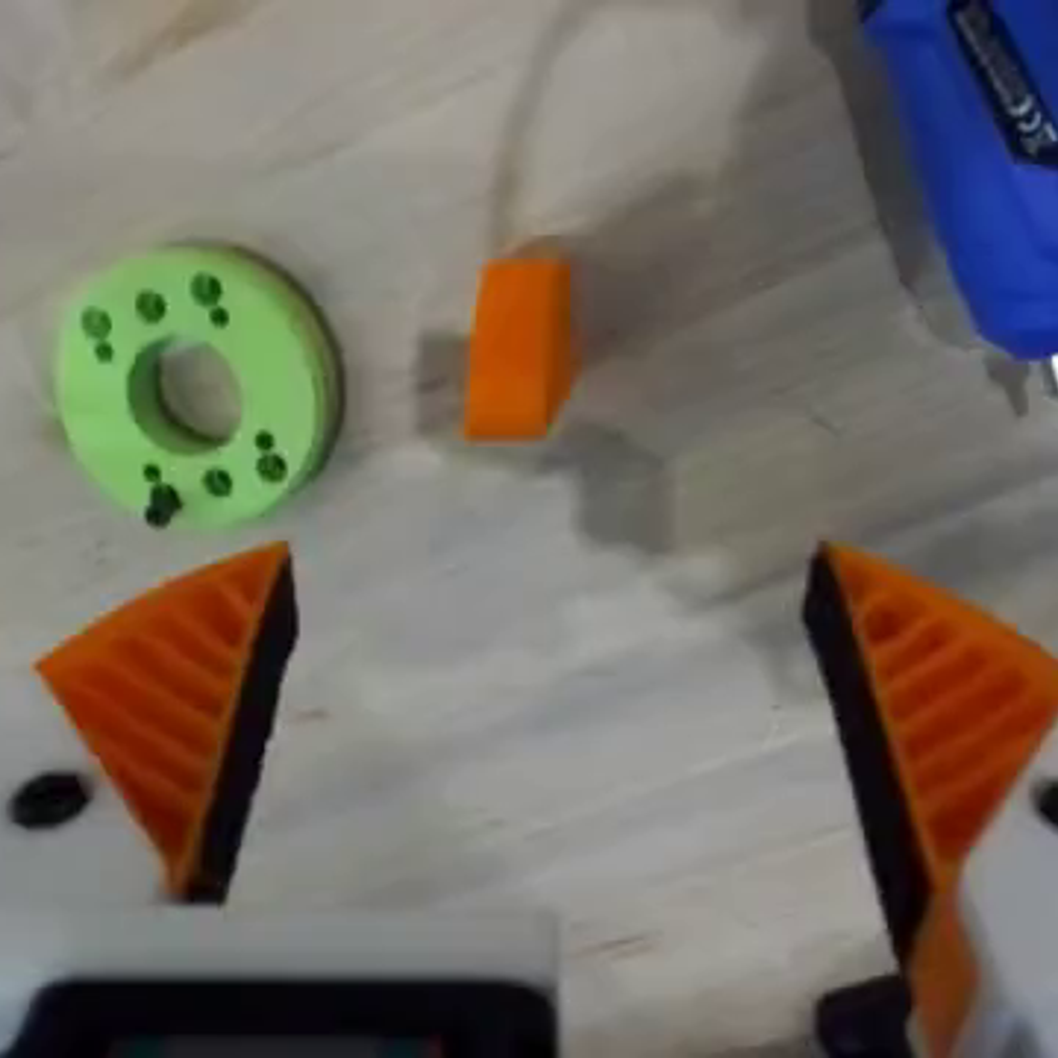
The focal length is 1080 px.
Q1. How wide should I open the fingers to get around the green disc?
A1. To fit around the green disc, the fingers should spread 9.0 cm.

